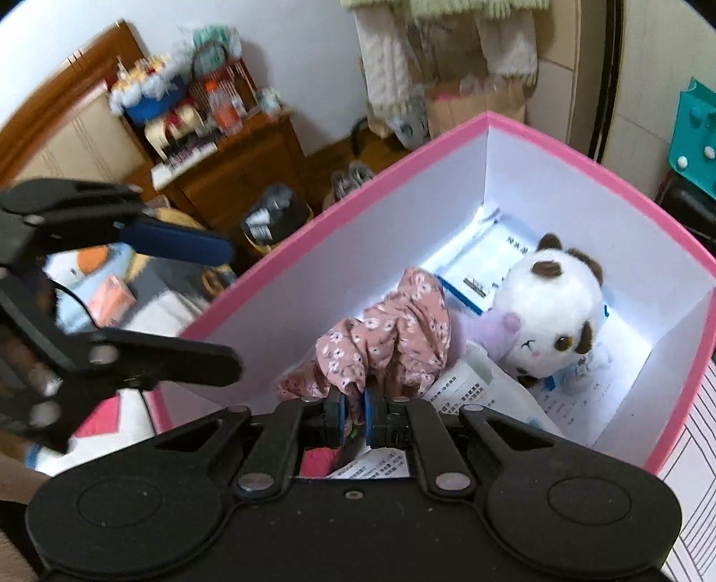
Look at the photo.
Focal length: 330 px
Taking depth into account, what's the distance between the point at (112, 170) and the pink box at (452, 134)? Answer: about 112 cm
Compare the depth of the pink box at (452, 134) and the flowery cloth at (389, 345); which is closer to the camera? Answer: the flowery cloth
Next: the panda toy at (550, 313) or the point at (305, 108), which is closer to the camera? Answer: the panda toy at (550, 313)
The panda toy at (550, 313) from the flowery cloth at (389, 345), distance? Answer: about 9 cm
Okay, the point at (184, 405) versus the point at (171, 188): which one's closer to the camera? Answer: the point at (184, 405)
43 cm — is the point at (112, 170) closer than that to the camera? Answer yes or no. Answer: no
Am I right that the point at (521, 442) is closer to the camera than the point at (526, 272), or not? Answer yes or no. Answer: yes
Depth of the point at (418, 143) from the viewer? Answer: about 109 cm
